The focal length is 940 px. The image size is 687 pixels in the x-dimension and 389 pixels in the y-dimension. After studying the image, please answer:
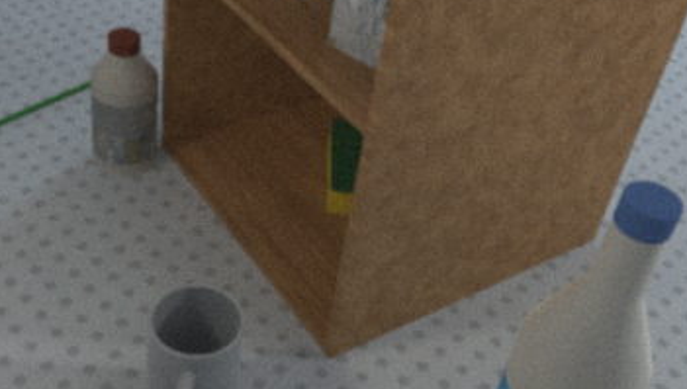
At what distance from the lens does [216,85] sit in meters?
0.917

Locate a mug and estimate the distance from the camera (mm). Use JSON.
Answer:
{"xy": [200, 378], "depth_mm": 633}

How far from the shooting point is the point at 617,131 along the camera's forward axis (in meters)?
0.810

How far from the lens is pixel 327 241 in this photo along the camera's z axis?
852 mm

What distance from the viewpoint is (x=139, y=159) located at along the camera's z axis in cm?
88.5

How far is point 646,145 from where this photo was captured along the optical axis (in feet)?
3.447

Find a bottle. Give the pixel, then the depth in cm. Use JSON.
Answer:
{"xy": [572, 376], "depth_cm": 52.8}

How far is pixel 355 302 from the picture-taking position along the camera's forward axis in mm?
730

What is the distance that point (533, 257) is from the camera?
2.834 ft

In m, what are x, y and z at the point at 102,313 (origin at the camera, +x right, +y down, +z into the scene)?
(-0.197, 0.098, 0.763)

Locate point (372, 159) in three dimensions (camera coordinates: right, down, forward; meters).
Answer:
(0.019, -0.024, 0.629)

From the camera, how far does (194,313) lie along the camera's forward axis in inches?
26.96
